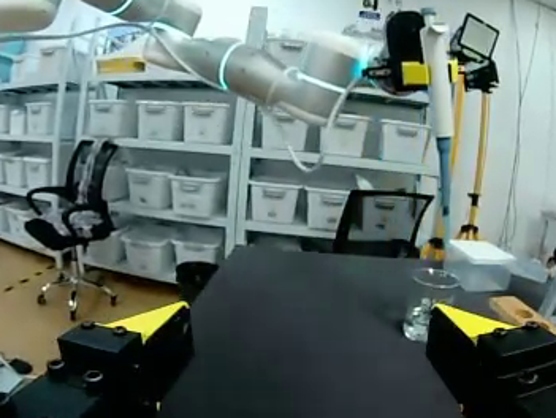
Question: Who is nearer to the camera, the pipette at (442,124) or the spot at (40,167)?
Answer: The pipette at (442,124).

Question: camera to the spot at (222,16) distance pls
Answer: 2.21 m.

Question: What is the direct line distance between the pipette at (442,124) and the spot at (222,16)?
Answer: 2.42 m.

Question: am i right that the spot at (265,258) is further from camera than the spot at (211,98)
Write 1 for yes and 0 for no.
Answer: 0

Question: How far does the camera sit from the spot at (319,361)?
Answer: 0.33 m.

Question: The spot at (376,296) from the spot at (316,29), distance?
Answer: 2.20 m.

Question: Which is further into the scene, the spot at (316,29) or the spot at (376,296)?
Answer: The spot at (316,29).

